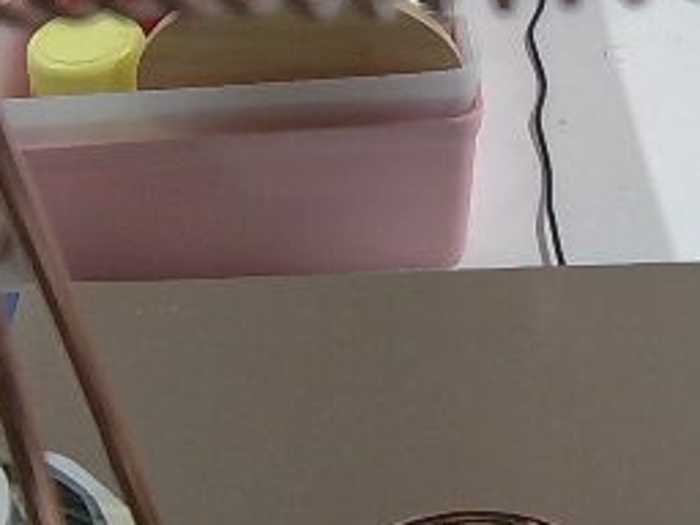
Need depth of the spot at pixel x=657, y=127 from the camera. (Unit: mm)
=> 727 millimeters
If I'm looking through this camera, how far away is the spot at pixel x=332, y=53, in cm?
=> 56.8 centimeters
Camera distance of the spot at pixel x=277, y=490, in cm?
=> 44.2 centimeters
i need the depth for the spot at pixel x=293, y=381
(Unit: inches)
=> 18.7 inches
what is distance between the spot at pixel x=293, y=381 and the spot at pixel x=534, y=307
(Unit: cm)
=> 9.7 centimeters
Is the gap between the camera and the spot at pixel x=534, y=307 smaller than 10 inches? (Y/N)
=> N
